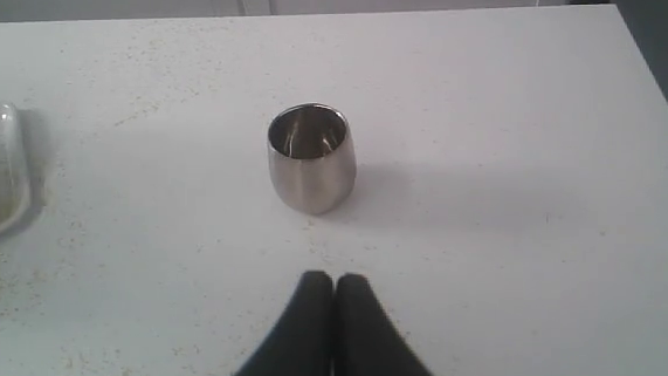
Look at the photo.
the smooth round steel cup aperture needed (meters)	0.07
